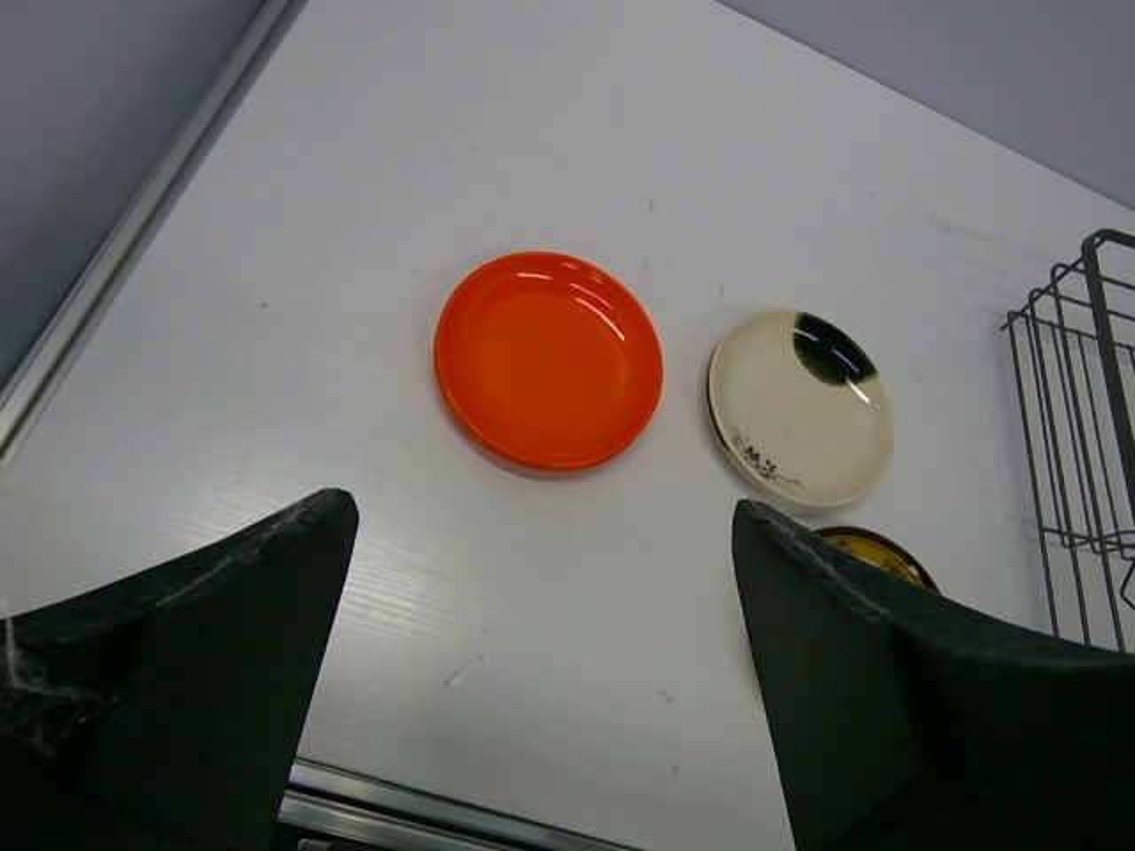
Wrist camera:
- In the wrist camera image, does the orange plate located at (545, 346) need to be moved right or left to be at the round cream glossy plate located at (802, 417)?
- Right.
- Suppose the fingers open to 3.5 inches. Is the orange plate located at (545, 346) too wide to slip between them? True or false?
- True.
